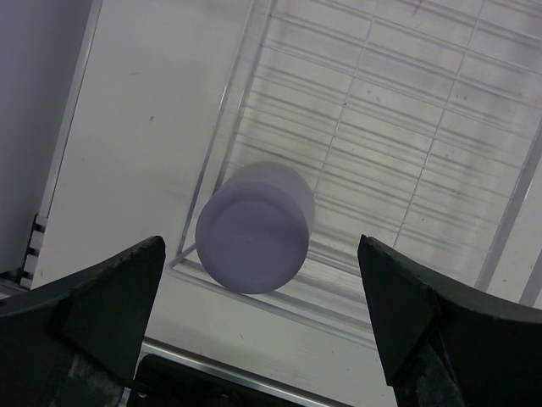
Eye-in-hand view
The image puts the point at x=201, y=362 at a depth of 14 inches.
The image puts the point at x=400, y=64 at a depth of 13 inches.
The image puts the point at x=393, y=43 at a depth of 13 inches.
